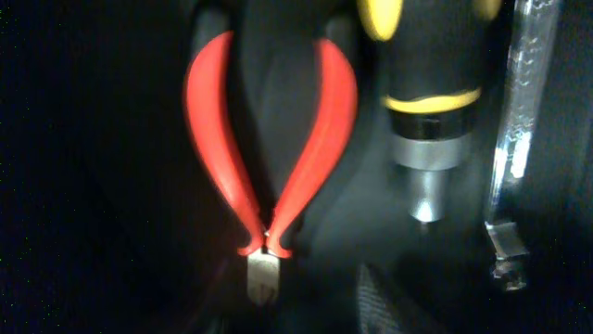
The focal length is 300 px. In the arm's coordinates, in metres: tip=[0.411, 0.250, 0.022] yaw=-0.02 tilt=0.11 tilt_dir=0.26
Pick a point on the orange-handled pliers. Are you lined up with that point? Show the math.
Orange-handled pliers: at (208, 123)
Spot straight below the gripper: (289, 251)
Offset right in the image ~ -0.023 m
Offset up in the image ~ 0.047 m
Image right, in the arm's axes = (cos(yaw), sin(yaw)) = (cos(-0.02), sin(-0.02)) = (1.000, -0.020)
Image up, in the arm's axes = (-sin(yaw), cos(yaw)) = (0.020, 1.000)
Move = offset right * image right + offset up * image up = -0.023 * (1.000, -0.020) + 0.047 * (0.020, 1.000) = (-0.022, 0.047) m
New position = tip + move = (0.411, 0.250) + (-0.022, 0.047) = (0.389, 0.297) m
Distance to move = sqrt((-0.022)**2 + 0.047**2) = 0.052 m
Lined up (within 0.02 m)? 0.052 >= 0.02, so no
